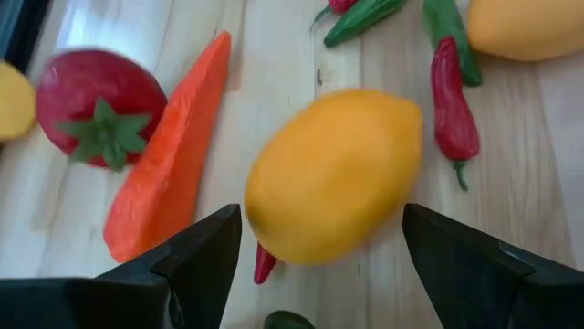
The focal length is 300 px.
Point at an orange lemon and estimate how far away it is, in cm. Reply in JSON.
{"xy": [333, 173], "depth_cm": 10.3}
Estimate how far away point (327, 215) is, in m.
0.10
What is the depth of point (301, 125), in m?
0.11
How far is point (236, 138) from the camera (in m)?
0.18
